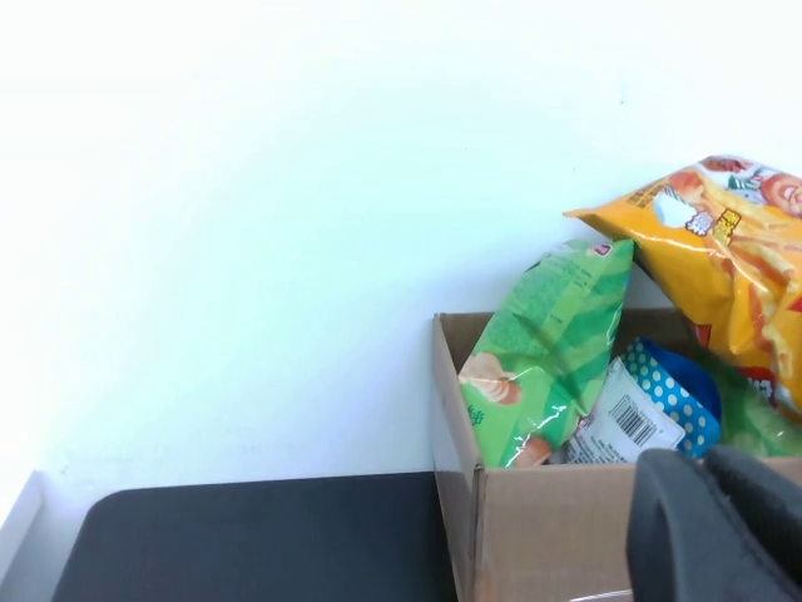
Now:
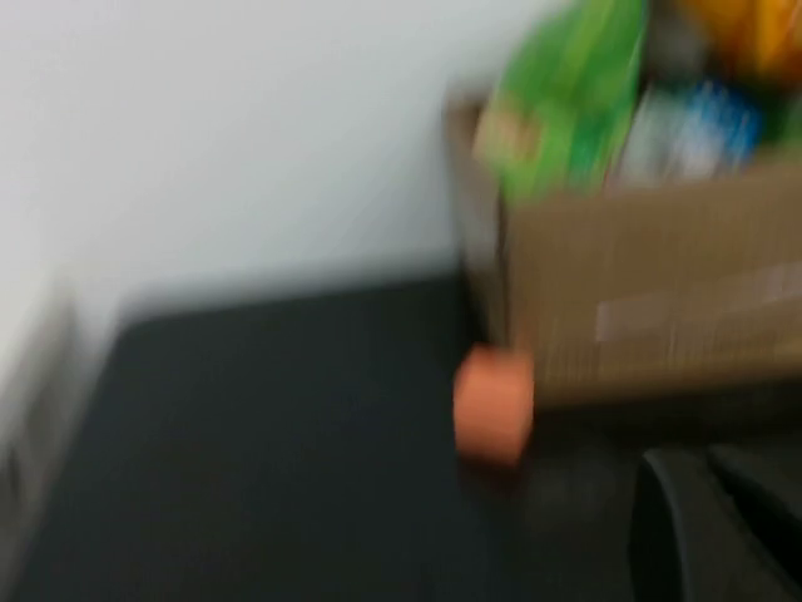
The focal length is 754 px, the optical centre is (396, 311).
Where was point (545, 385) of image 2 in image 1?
out of view
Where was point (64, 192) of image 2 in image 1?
[47, 426]
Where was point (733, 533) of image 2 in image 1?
on the gripper
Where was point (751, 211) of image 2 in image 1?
hidden
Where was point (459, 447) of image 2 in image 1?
out of view
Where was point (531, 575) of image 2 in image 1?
out of view
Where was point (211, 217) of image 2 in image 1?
[186, 456]
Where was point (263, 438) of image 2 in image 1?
out of view
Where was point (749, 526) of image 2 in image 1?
on the gripper
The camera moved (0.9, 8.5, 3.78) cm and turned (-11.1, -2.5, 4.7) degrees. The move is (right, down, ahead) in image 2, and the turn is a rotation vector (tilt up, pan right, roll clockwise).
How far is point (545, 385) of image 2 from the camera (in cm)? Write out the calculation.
Same point in image 1: out of view, so can't triangulate
Estimated depth: about 46.5 cm
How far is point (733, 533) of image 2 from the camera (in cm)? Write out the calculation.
Same point in image 1: it moves with the camera, so can't triangulate
Estimated depth: about 8.6 cm
